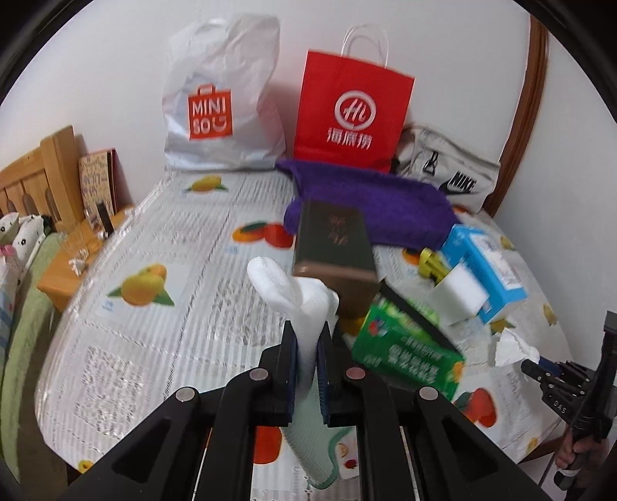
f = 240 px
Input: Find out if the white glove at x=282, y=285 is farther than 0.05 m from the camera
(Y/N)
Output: Y
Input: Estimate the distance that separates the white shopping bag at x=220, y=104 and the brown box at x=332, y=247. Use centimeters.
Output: 31.8
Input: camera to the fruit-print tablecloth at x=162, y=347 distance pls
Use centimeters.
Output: 18.3
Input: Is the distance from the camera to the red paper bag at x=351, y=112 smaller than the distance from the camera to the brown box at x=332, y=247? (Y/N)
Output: N
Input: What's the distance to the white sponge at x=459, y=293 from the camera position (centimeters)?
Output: 19.6
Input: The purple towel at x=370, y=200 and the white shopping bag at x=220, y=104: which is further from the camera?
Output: purple towel
